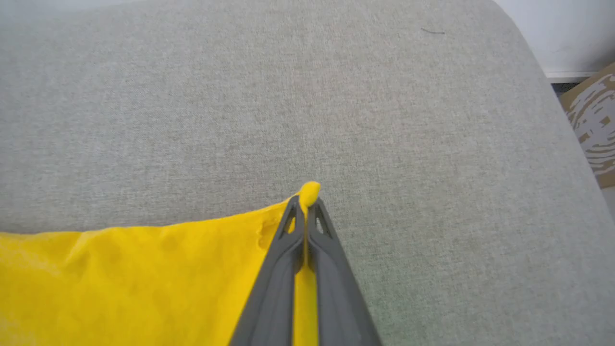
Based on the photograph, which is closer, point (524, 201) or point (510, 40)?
point (524, 201)

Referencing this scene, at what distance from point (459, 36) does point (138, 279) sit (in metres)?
0.29

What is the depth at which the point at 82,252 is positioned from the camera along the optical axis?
11.9 cm

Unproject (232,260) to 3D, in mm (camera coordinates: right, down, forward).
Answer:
(-37, 44, 120)

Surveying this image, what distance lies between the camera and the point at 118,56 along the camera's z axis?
180 millimetres

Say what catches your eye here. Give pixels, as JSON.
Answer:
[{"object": "brown box", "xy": [593, 124]}]

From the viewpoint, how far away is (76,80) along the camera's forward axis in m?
0.17

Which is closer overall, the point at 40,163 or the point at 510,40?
the point at 40,163

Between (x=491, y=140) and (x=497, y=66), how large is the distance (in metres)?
0.08

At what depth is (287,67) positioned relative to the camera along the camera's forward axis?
0.18 metres

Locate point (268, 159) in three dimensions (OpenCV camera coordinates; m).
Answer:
(-0.024, -0.008, 0.150)

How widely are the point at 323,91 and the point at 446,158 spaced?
3.76 inches

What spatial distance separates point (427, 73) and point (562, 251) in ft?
0.49

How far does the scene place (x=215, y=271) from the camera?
119 mm

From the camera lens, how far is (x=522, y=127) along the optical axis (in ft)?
0.56

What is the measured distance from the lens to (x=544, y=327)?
12.9 cm

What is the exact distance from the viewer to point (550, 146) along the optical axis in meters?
0.17
